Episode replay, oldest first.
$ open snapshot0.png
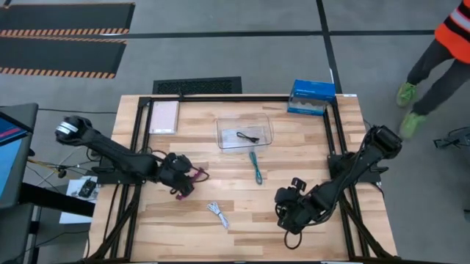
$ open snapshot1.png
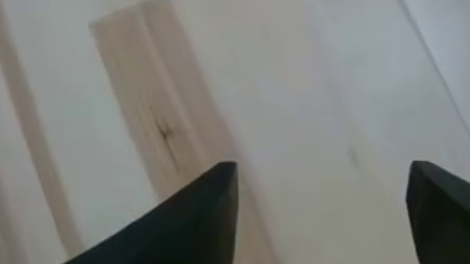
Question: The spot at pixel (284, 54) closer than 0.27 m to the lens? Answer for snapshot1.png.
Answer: Yes.

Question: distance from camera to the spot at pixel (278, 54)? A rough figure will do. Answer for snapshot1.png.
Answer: About 0.21 m.

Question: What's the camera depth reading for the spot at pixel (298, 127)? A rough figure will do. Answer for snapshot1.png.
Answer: About 0.20 m.

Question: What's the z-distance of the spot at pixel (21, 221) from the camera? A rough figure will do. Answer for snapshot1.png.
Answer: About 0.21 m.

